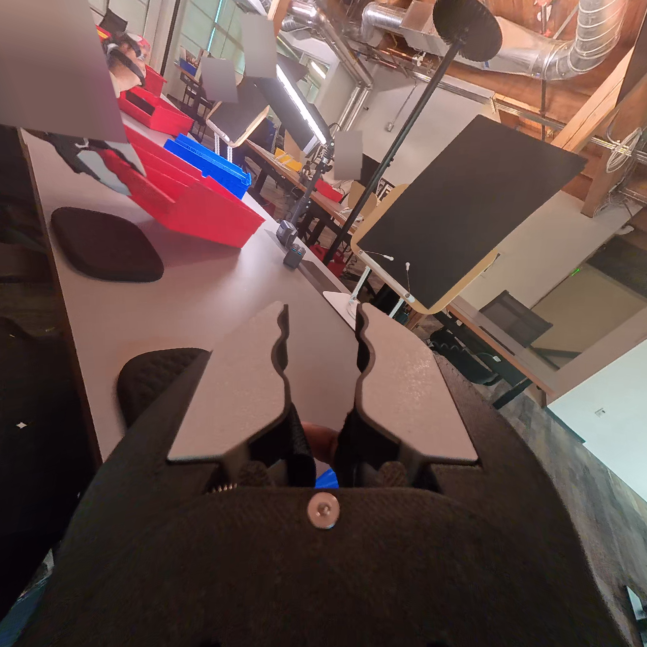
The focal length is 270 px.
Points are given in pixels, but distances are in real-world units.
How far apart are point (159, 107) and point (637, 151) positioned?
15.496 ft

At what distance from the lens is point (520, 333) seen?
2201 mm

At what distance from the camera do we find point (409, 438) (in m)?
0.067

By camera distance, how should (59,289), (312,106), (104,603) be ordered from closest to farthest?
1. (104,603)
2. (59,289)
3. (312,106)

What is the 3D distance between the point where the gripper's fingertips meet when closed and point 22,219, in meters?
1.632

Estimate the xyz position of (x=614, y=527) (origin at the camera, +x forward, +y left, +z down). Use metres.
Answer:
(2.338, -2.509, 1.760)

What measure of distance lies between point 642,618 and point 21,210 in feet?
12.368

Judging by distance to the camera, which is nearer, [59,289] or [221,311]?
[59,289]

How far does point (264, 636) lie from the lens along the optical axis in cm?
3.7

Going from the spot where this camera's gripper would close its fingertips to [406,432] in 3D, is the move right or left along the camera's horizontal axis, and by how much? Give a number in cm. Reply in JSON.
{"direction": "right", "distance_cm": 2.1}

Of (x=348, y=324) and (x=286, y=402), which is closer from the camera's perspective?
(x=286, y=402)

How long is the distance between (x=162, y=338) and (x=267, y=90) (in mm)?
914

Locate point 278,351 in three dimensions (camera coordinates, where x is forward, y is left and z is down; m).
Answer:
(0.097, 0.016, 0.010)

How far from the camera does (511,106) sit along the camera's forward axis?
12.843 ft

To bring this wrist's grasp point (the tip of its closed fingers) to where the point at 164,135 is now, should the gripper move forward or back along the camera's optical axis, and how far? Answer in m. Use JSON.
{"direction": "forward", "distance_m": 1.134}

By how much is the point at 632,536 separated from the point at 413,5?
5.868 m

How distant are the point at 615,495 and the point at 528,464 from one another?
456.0cm

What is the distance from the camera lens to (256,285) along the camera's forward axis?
25.19 inches

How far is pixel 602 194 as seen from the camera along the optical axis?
4416 mm

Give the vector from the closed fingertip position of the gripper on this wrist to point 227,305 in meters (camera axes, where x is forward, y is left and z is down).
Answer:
(0.377, 0.183, -0.027)

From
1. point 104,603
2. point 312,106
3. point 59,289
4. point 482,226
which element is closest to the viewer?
point 104,603

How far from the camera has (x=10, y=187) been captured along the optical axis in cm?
82.0

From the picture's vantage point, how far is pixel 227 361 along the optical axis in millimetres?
89

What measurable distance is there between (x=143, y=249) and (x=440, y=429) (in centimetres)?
56.0

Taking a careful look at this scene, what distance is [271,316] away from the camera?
11.3 cm

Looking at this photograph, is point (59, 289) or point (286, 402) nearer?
point (286, 402)

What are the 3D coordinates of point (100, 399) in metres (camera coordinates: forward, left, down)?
(0.282, 0.232, 0.079)
